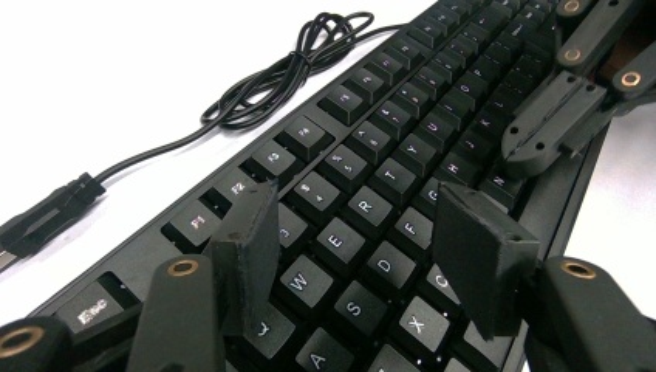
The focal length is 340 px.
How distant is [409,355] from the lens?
10.7 centimetres

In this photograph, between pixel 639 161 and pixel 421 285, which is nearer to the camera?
pixel 421 285

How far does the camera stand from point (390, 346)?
104 millimetres

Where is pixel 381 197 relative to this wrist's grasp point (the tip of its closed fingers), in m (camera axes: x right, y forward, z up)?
(0.012, 0.024, 0.003)

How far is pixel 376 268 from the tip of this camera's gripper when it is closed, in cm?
2.3

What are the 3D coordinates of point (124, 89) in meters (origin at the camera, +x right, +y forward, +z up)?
(-0.104, 0.171, 0.050)

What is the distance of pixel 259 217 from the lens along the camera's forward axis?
3.05 inches

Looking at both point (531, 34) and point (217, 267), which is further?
point (531, 34)

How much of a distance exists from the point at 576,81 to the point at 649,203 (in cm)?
9.8

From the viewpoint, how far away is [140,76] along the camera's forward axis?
0.177 metres

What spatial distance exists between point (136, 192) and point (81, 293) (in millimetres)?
52

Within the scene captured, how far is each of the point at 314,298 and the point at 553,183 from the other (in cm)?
12.2

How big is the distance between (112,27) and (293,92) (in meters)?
0.118

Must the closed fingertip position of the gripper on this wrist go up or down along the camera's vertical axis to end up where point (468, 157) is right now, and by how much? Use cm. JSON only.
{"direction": "up", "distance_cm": 2.0}

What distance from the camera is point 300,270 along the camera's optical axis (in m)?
0.112

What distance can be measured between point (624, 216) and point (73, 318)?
0.236 metres

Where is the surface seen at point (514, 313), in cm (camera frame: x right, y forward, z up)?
(3.7, 6.6, -2.5)

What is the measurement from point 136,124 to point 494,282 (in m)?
0.163

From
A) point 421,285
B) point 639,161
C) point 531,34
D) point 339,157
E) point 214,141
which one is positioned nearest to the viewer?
point 421,285

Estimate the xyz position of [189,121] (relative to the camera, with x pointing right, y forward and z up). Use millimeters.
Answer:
(-68, 165, 32)

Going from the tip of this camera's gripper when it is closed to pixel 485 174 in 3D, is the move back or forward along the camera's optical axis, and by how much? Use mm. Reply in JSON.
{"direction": "forward", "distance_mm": 40}

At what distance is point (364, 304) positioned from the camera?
0.110 metres

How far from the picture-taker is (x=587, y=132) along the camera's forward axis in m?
0.131

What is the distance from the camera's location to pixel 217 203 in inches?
4.87

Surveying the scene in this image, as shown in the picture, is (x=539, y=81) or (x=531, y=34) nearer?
(x=539, y=81)

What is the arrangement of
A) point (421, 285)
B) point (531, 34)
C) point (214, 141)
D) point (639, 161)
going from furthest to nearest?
point (531, 34)
point (639, 161)
point (214, 141)
point (421, 285)

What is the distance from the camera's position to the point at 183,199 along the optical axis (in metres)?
0.121
